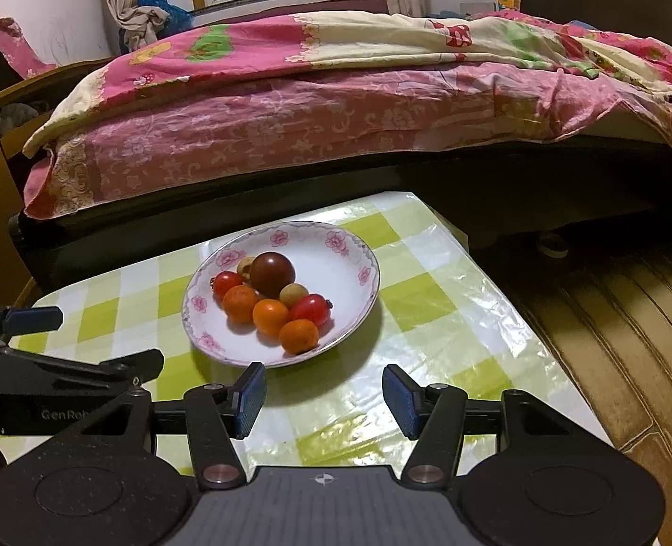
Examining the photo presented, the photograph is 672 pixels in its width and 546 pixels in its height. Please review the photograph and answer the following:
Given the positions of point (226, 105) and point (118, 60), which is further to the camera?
point (118, 60)

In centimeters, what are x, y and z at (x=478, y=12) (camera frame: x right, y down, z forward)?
(115.5, -210.3, 204.1)

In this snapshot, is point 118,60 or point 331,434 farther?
point 118,60

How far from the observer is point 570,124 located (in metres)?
0.411

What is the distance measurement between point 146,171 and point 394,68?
34.0cm

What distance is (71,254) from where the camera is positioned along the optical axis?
0.391 metres

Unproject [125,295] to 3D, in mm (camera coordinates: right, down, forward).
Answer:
(-250, 25, 361)

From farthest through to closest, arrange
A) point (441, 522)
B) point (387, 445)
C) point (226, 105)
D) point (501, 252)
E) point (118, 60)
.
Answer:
point (501, 252), point (118, 60), point (226, 105), point (387, 445), point (441, 522)

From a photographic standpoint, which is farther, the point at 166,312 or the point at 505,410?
the point at 166,312

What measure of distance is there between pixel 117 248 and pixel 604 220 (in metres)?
1.122

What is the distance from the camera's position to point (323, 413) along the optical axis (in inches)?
9.60

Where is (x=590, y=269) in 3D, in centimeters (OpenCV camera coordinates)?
(62.8, -1.5, 69.2)

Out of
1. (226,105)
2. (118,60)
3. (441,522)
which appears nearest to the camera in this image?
(441,522)

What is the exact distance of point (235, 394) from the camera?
9.5 cm

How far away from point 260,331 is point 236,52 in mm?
389

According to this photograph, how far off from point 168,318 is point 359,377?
208mm

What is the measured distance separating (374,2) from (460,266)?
2849 millimetres

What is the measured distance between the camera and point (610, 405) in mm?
439

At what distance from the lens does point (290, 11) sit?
7.025 ft

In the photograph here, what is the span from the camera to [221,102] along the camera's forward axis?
0.370 m

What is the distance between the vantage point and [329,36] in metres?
0.401

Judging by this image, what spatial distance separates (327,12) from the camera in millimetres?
433

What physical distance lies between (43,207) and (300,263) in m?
0.378
